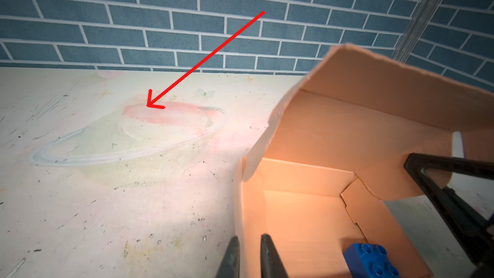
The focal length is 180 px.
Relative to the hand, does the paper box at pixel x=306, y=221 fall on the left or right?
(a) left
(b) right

b

